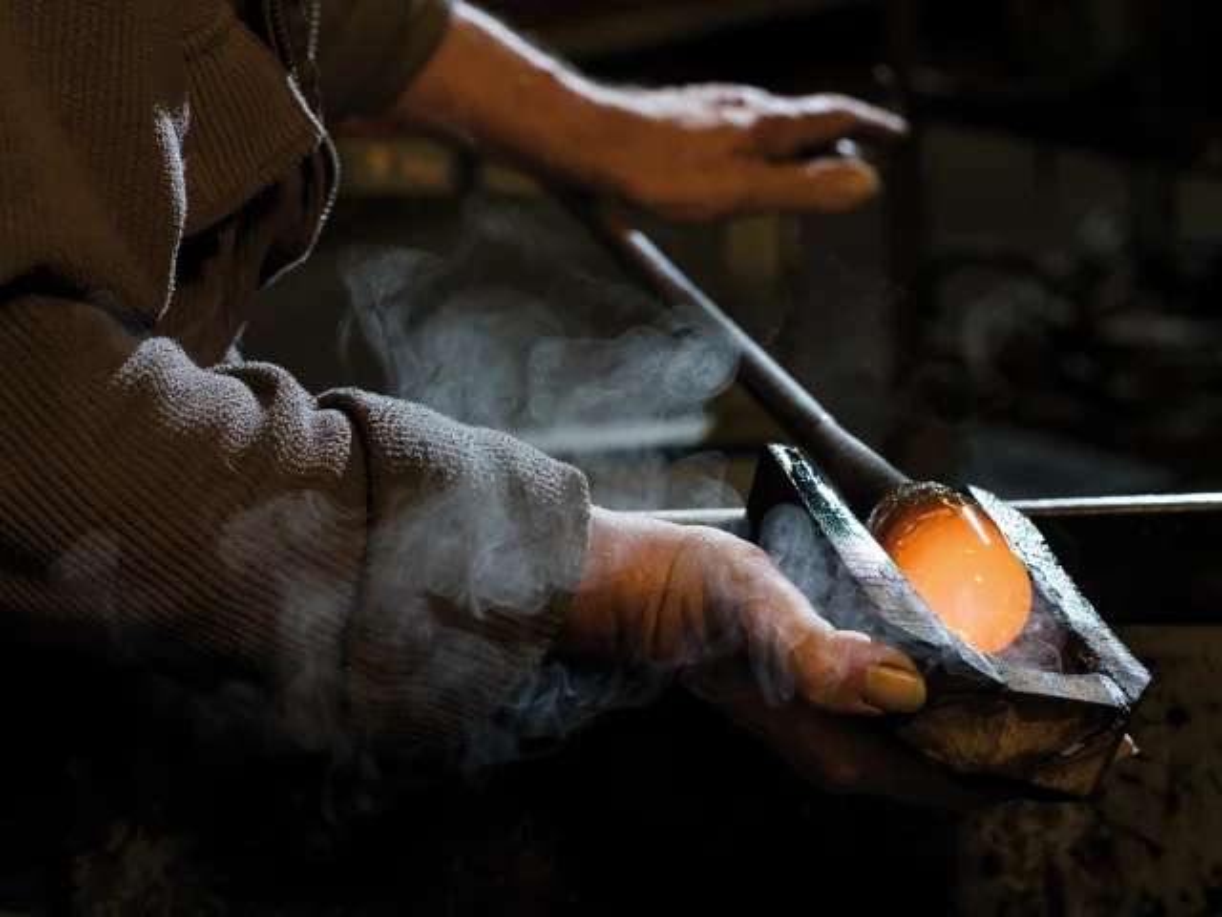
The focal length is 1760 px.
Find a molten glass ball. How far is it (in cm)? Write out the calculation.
Position in the image: (955, 562)
Opposite edges: (894, 491), (1016, 637)
Span in pixels = √((1016 - 894)² + (637 - 491)²) = 190 px
True span ≈ 6.7 cm
Distance = focal length × true span / span in pixels = 1760 × 6.7 / 190 = 62.1 cm
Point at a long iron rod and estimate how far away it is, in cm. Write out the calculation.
Position in the image: (751, 363)
Opposite edges: (556, 191), (884, 493)
Span in pixels = √((884 - 556)² + (493 - 191)²) = 446 px
True span ≈ 21.2 cm
Distance = focal length × true span / span in pixels = 1760 × 21.2 / 446 = 83.7 cm
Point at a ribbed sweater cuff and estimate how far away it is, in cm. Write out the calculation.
Position in the image: (453, 570)
Opposite edges: (434, 746), (472, 428)
Span in pixels = √((472 - 434)² + (746 - 428)²) = 320 px
True span ≈ 10.7 cm
Distance = focal length × true span / span in pixels = 1760 × 10.7 / 320 = 58.9 cm
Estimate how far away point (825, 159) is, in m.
1.046
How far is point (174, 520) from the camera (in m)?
0.558
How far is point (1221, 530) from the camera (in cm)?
68.9
